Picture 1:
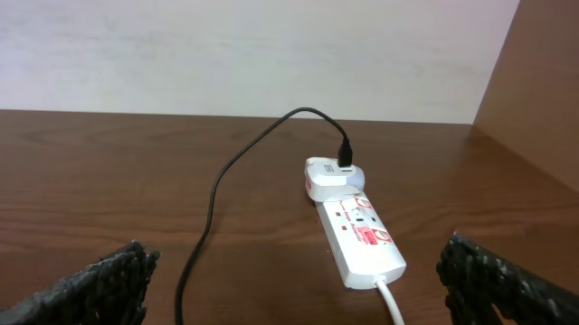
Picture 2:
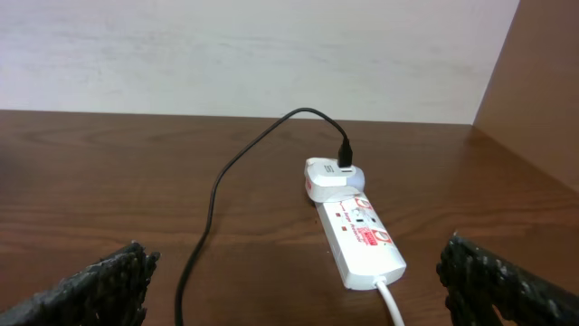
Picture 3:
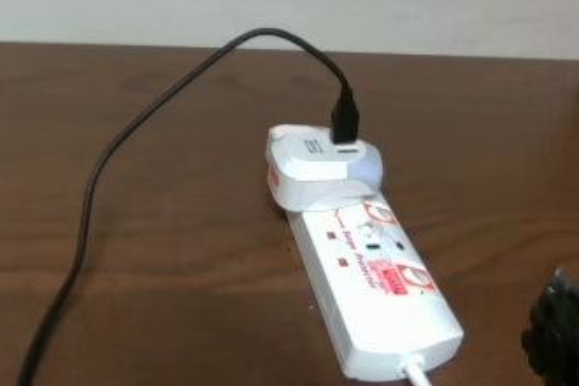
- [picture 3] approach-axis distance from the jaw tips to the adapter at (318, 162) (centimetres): 23.5
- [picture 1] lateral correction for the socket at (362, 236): right
